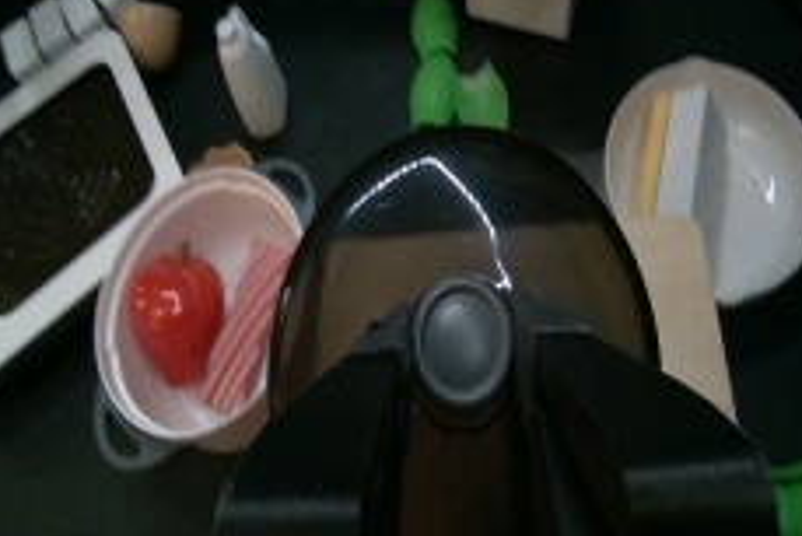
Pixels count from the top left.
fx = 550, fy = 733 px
Would you mind estimating how wide the small white bottle is?
Answer: 3.2 cm
Compute the depth of the small white bottle in camera coordinates.
Answer: 34.9 cm
